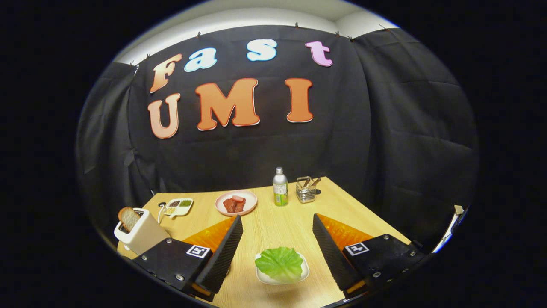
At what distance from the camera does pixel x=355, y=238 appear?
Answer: About 79 millimetres
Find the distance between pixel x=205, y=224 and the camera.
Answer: About 440 millimetres
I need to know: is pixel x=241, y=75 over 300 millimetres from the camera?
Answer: Yes
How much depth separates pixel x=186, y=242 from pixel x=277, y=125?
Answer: About 686 millimetres
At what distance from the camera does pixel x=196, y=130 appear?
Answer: About 708 millimetres
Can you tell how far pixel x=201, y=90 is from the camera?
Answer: About 633 millimetres
